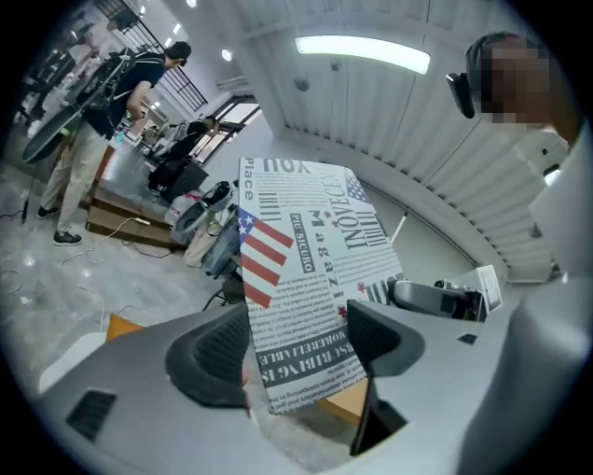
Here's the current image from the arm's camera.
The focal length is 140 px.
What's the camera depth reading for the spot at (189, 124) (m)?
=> about 1.5 metres
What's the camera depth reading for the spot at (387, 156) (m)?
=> about 1.7 metres
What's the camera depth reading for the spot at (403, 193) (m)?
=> about 1.9 metres
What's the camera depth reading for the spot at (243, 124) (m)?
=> about 3.2 metres
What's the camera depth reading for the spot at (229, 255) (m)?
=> about 1.7 metres
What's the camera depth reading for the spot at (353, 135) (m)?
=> about 1.8 metres
